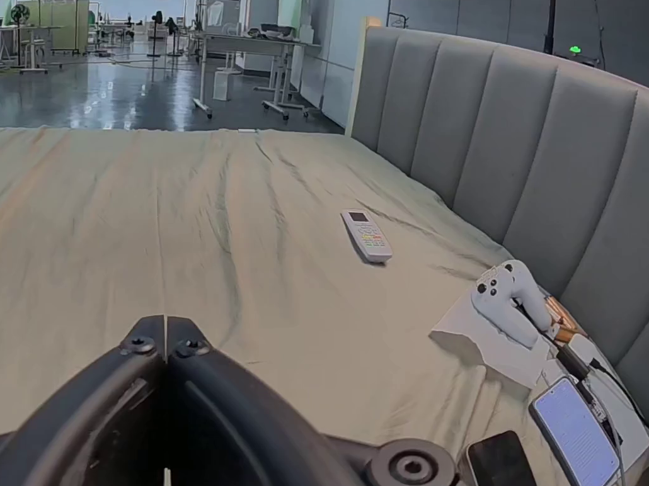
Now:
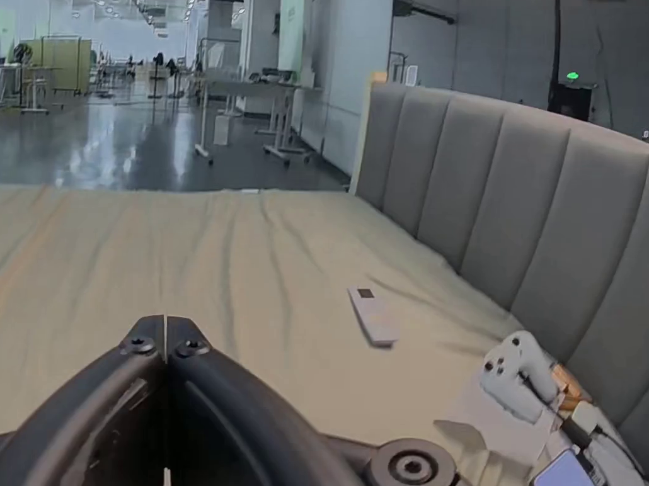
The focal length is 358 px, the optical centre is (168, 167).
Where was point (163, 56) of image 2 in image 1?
[162, 15]
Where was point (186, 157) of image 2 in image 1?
[186, 111]
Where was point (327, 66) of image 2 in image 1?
[326, 23]
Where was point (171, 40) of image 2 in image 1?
[169, 0]
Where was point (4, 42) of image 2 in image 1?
[1, 4]
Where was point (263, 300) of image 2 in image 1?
[258, 219]
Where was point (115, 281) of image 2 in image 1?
[114, 202]
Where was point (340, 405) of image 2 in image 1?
[335, 313]
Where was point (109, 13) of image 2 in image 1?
out of view
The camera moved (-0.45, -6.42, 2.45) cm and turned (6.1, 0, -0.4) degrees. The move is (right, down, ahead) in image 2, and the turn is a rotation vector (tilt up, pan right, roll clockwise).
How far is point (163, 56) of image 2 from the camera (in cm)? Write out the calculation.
Match in image 1: (162, 15)
Lens distortion: too large to triangulate
Depth: about 684.5 cm
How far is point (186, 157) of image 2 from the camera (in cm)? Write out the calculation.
Match in image 1: (186, 111)
Lens distortion: small
Without the rotation = (186, 111) rotated by (-6.1, 0, 0.4) degrees = (186, 150)
Disparity in y = 150 - 157 = -7 px, too small to triangulate
Depth: about 340.1 cm
